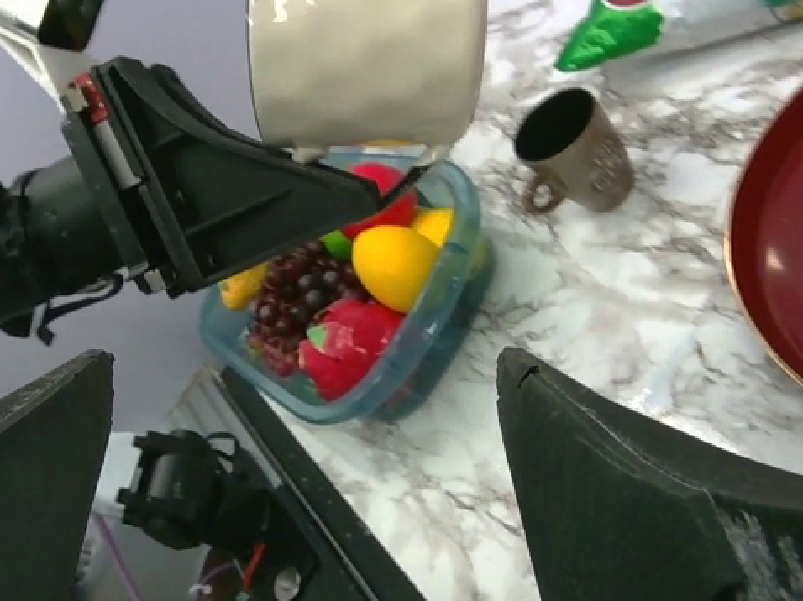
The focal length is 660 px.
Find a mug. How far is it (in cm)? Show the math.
Pixel: (365, 14)
Endpoints: (247, 41), (484, 41)
Size in pixels = 484 − 247 = 237 px
Real size ≈ 8.4 cm
Distance = focal length × real size / size in pixels = 660 × 8.4 / 237 = 23.4 cm
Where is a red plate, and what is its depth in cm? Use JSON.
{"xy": [793, 240], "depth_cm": 39.5}
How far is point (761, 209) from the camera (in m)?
0.416
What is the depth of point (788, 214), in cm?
40.5
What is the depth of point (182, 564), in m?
0.700
